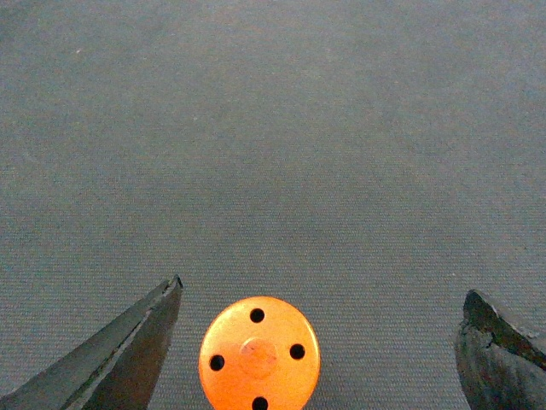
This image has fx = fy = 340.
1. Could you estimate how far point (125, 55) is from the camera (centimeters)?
about 38.2 cm
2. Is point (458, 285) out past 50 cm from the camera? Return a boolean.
false
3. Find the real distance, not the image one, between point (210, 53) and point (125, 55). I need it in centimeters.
about 9.5 cm
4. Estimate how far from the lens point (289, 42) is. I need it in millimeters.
about 391 mm
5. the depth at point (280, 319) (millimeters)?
about 131 mm
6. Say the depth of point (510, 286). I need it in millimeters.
about 221 mm
